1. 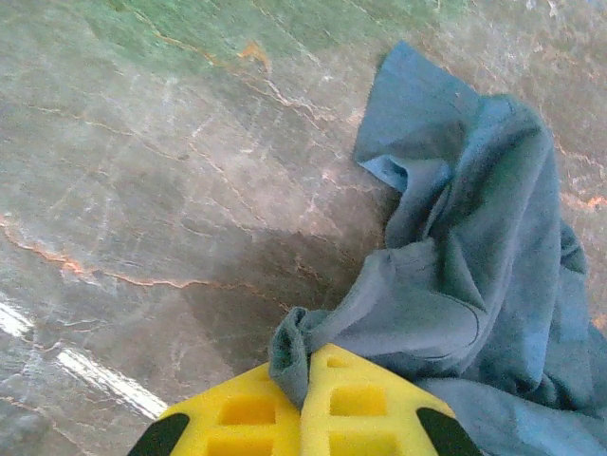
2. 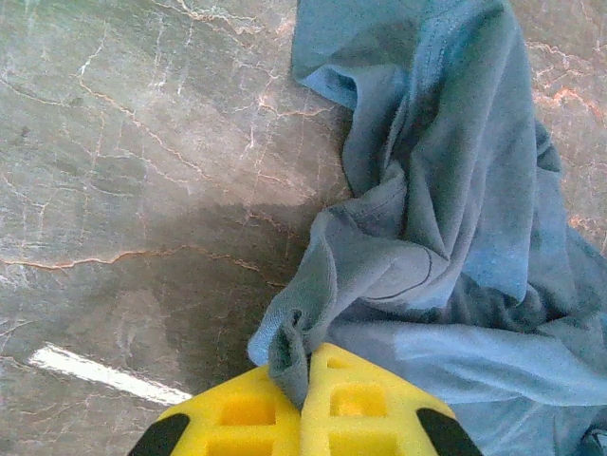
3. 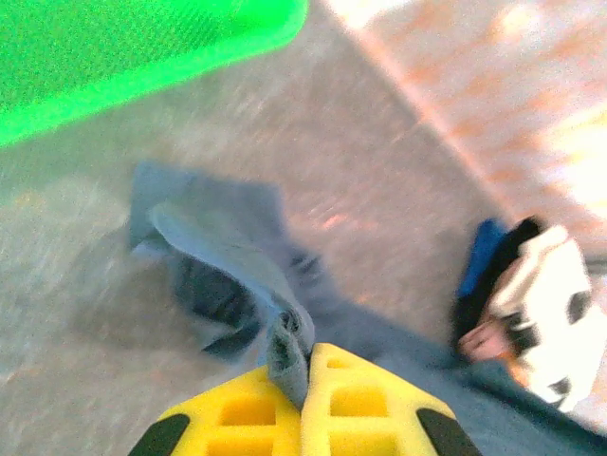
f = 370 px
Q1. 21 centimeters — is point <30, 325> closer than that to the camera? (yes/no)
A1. no

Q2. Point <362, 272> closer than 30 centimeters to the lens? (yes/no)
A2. no

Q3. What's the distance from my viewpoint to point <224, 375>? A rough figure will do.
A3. 37 centimeters

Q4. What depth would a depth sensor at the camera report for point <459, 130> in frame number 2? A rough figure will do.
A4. 19 centimeters

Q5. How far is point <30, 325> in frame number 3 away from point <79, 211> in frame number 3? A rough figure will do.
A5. 10 centimeters

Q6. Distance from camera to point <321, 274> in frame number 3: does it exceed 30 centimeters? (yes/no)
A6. yes

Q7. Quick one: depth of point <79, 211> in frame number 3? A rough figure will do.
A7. 31 centimeters

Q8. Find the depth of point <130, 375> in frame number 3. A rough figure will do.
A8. 32 centimeters

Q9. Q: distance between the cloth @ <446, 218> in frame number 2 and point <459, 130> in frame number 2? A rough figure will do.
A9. 5 centimeters

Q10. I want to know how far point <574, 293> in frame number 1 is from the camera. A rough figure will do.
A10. 30 centimeters

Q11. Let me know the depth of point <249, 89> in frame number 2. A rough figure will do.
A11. 19 centimeters

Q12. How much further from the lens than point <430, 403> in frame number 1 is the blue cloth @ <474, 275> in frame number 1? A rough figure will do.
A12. 17 centimeters

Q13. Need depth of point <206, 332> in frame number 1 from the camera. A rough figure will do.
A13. 21 centimeters

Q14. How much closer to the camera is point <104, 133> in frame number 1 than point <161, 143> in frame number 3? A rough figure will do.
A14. 17 centimeters

